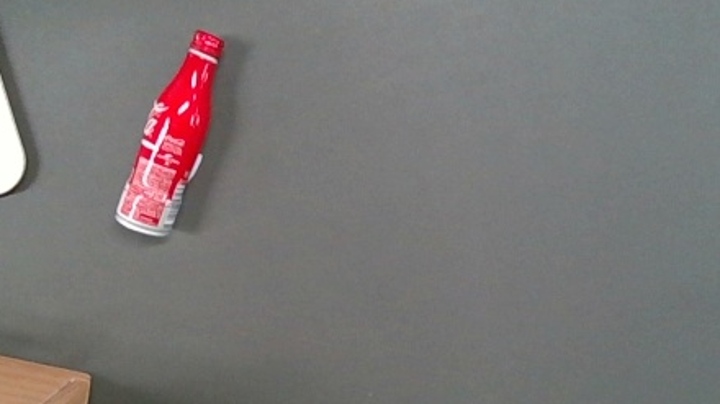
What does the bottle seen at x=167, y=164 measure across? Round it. 2 inches
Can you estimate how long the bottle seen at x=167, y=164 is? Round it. 7 inches
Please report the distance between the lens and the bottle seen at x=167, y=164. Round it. 22 inches
